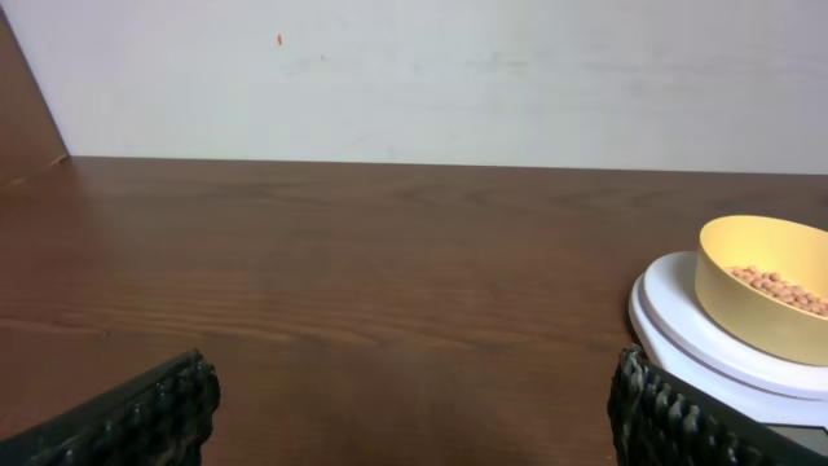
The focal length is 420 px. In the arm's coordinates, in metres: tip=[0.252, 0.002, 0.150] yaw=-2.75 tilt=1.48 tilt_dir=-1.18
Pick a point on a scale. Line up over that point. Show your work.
Scale: at (771, 387)
Spot straight below the gripper: below the picture
Offset right in the picture ≈ 0.219 m
Offset up in the picture ≈ 0.108 m
Picture right, in the arm's axes = (cos(yaw), sin(yaw)) = (cos(-2.75), sin(-2.75)) = (-0.924, -0.382)
Picture up, in the arm's axes = (-sin(yaw), cos(yaw)) = (0.382, -0.924)
Move = offset right × picture right + offset up × picture up = 0.219 × (-0.924, -0.382) + 0.108 × (0.382, -0.924) = (-0.161, -0.183) m
Target = tip + move = (0.252, 0.002) + (-0.161, -0.183) = (0.091, -0.181) m
Length of the move = √((-0.161)² + (-0.183)²) = 0.244 m
Lined up before moving (within 0.02 m)? 0.244 ≥ 0.02, so no
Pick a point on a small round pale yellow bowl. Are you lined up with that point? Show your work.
Small round pale yellow bowl: at (778, 245)
Spot straight below the gripper: below the picture
Offset right in the picture ≈ 0.273 m
Offset up in the picture ≈ 0.203 m
Picture right, in the arm's axes = (cos(yaw), sin(yaw)) = (cos(-2.75), sin(-2.75)) = (-0.924, -0.382)
Picture up, in the arm's axes = (-sin(yaw), cos(yaw)) = (0.382, -0.924)
Move = offset right × picture right + offset up × picture up = 0.273 × (-0.924, -0.382) + 0.203 × (0.382, -0.924) = (-0.175, -0.292) m
Target = tip + move = (0.252, 0.002) + (-0.175, -0.292) = (0.077, -0.290) m
Length of the move = √((-0.175)² + (-0.292)²) = 0.340 m
Lined up (within 0.02 m)? 0.340 ≥ 0.02, so no
